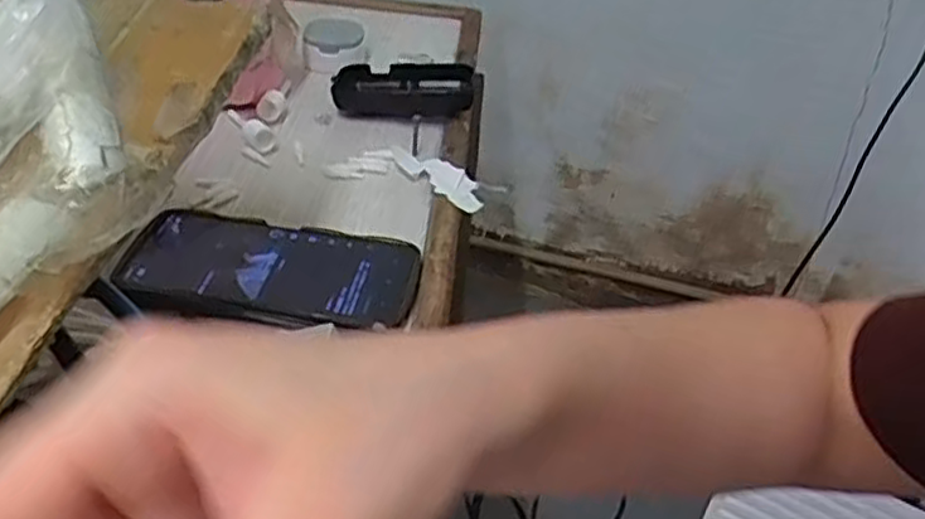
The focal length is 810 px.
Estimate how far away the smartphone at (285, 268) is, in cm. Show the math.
Opposite edges: (122, 258), (416, 293)
Real size parallel to the image plane: about 17.5 cm
Size in the image = sqrt((416 - 122)^2 + (293 - 258)^2) = 296 px
Distance = focal length * real size / size in the image = 810 * 17.5 / 296 = 47.9 cm
